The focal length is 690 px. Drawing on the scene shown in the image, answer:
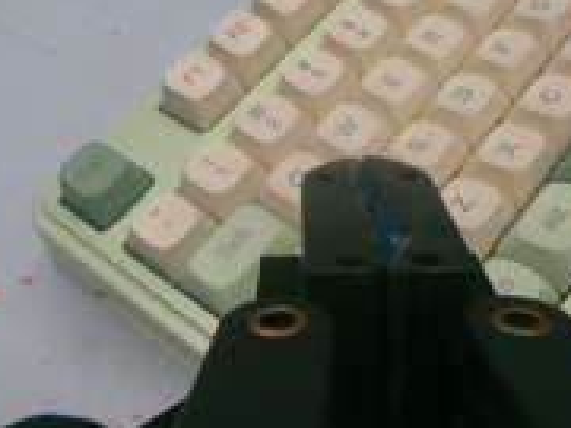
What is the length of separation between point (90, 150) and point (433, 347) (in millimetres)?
127

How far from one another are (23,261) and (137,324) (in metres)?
0.06

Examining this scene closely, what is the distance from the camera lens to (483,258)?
149 millimetres

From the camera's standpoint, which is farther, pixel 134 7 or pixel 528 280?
pixel 134 7

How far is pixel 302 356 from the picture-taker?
69 millimetres

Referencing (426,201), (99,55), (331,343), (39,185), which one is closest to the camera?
(331,343)

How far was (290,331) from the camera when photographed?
0.243 feet

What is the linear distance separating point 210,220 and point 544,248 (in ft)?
0.26

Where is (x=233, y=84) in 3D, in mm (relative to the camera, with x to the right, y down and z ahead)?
(-14, -35, 193)

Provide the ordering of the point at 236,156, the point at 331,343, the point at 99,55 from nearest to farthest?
the point at 331,343 < the point at 236,156 < the point at 99,55

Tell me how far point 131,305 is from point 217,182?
3.8 centimetres

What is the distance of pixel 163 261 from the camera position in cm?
16.5

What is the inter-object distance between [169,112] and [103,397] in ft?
0.26

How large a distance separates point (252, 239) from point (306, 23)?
0.247 ft

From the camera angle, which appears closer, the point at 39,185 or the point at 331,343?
the point at 331,343

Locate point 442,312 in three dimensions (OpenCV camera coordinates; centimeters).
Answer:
(1.8, 1.2, 7.9)

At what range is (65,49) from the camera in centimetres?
28.6

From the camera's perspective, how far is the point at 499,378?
0.06 meters

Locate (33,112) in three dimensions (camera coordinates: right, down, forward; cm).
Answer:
(-9.4, -3.8, 26.7)

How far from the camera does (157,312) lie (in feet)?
0.54

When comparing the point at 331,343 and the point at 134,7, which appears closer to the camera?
the point at 331,343

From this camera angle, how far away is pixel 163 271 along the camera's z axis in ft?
0.55

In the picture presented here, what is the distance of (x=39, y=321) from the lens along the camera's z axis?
205 millimetres
